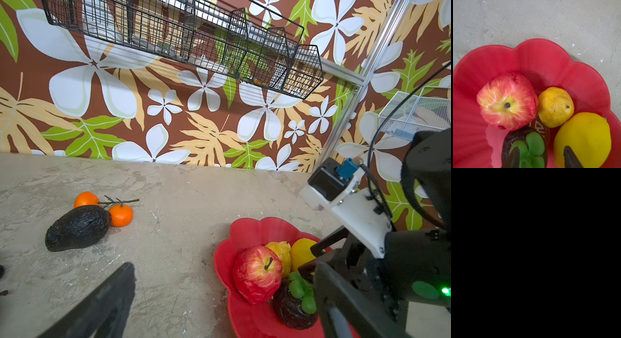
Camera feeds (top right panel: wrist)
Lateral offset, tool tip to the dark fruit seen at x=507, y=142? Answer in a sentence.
To line the gripper up with the dark fruit seen at x=507, y=142, it needs to move 3.9 centimetres to the left.
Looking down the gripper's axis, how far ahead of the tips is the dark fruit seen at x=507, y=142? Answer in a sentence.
The axial distance from the jaws to the dark fruit seen at x=507, y=142 is 3.2 centimetres.
